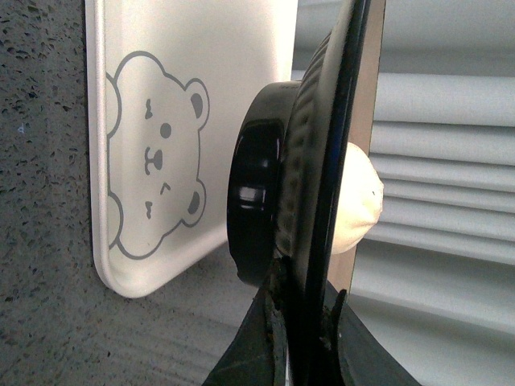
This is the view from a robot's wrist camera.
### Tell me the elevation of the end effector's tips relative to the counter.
~9.7 cm

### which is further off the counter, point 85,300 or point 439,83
point 439,83

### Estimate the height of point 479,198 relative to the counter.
~23.8 cm

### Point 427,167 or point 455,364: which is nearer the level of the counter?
point 427,167

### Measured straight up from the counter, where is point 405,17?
~13.7 cm

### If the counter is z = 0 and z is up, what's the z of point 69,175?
~0.0 cm

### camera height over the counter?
~11.8 cm

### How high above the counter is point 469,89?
~20.8 cm

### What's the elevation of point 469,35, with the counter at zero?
~20.2 cm

